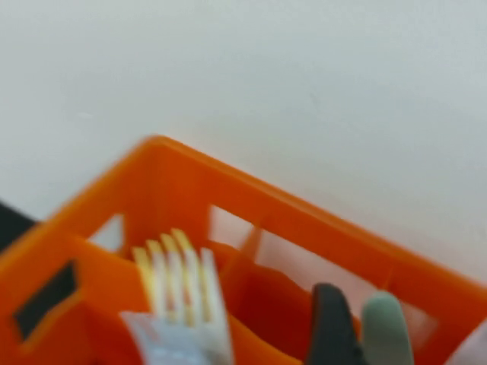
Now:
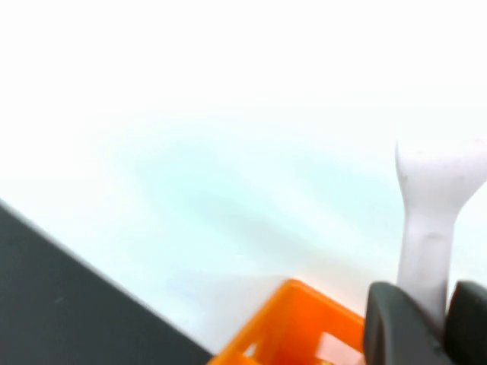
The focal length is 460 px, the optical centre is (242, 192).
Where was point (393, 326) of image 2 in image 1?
on the gripper
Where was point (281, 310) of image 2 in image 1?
[144, 178]
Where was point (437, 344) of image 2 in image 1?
on the gripper
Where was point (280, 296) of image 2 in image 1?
[137, 158]
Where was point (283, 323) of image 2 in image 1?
[154, 198]
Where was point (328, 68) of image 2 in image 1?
out of view
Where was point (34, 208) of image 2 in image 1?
out of view
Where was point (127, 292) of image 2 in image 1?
out of view
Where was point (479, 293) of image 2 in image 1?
on the gripper
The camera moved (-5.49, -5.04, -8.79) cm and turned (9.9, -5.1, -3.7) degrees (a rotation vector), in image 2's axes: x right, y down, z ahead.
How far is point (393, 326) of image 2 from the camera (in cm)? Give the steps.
Same point in image 1: it moves with the camera, so can't triangulate
Depth ≈ 9.3 cm
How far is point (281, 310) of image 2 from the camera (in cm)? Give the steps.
Same point in image 1: (144, 178)
Lens distortion: small
With the camera's turn undone = (144, 178) rotated by (-9.9, 5.1, 3.7) degrees = (184, 253)
Parallax in x = 184 − 281 = -97 px
Pixels from centre = 184 − 242 = -58 px
Depth = (focal length × move right − pixels from centre × move ahead) ÷ parallax = (460 × (-5.49) − (-58) × (-8.79)) ÷ (-97) = (-2525.4 − 509.82) ÷ (-97) = -3035.22 ÷ (-97) = 31.3 cm
